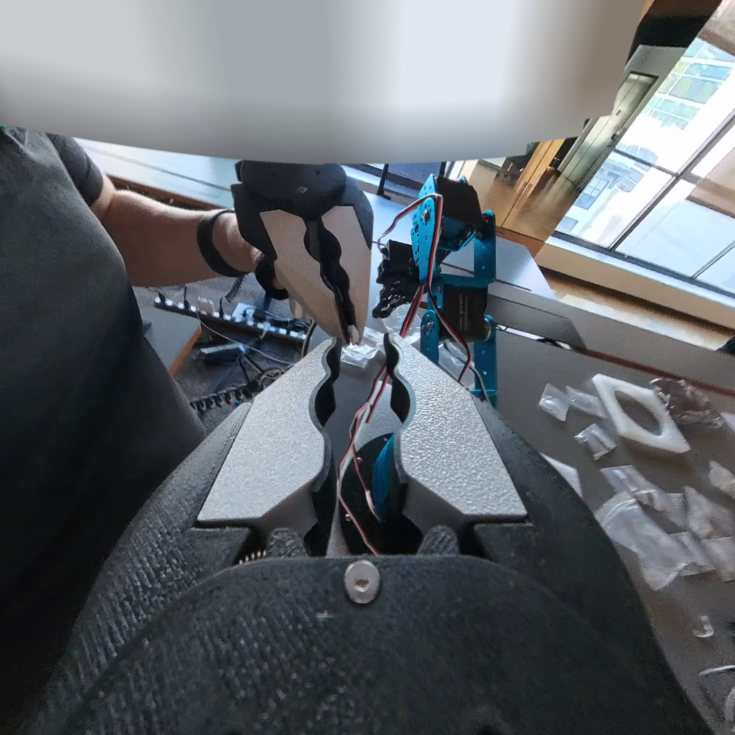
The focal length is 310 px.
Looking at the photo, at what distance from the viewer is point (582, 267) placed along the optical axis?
11.477ft

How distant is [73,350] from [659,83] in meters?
3.473

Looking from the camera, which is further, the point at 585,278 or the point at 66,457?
the point at 585,278

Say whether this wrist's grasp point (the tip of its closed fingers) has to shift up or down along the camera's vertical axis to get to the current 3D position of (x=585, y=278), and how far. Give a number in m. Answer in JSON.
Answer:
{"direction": "up", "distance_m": 1.025}

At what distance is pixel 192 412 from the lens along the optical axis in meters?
0.351

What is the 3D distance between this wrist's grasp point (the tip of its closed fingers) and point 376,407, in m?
0.226

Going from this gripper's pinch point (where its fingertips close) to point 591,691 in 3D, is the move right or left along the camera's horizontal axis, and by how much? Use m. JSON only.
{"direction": "right", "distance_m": 0.030}

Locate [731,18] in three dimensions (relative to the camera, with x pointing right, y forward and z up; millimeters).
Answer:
(2585, 2188, 2479)

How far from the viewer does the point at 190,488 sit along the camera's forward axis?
0.228 ft

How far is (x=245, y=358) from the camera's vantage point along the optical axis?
1.630m

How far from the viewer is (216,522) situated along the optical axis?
0.206 ft

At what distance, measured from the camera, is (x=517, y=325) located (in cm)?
59.8

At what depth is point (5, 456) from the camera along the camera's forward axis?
0.151m

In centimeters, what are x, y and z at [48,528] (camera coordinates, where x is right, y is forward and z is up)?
(-19.0, 18.4, -9.6)

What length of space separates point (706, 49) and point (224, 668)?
4.319 meters

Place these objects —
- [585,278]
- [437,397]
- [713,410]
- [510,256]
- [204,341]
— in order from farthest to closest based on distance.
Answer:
[585,278], [510,256], [204,341], [713,410], [437,397]

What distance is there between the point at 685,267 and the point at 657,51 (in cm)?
274.1

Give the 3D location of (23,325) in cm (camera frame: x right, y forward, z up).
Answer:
(-17.8, 16.0, 2.2)

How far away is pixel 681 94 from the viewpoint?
2596mm

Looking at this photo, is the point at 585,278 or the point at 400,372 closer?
the point at 400,372

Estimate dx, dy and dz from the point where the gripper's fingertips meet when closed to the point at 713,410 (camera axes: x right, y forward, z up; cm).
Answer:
(63.9, 41.5, -9.2)

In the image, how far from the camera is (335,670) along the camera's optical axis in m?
0.041

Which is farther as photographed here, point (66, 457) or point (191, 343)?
point (191, 343)

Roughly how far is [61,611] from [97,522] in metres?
0.052

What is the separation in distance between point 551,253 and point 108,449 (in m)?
4.080

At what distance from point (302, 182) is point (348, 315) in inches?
4.16

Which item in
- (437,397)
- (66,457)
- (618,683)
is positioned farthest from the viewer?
(66,457)
